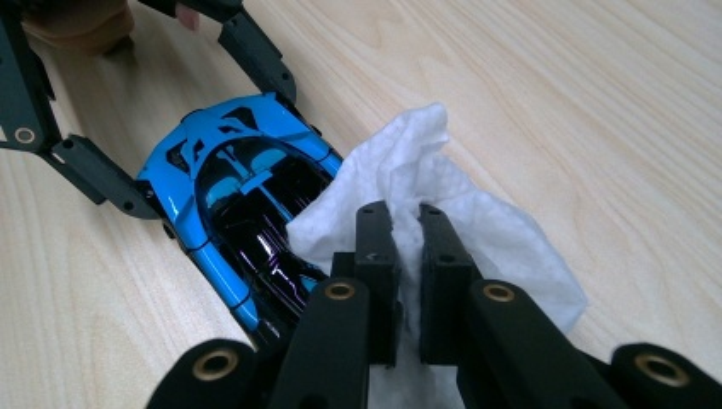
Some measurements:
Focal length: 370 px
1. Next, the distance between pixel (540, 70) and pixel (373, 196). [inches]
5.7 inches
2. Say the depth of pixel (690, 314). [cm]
13.1 centimeters
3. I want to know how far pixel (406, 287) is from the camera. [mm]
80 millimeters
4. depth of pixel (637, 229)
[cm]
14.6 centimeters
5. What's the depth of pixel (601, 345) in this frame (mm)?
128 millimeters
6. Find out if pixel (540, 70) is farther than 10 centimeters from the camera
Yep
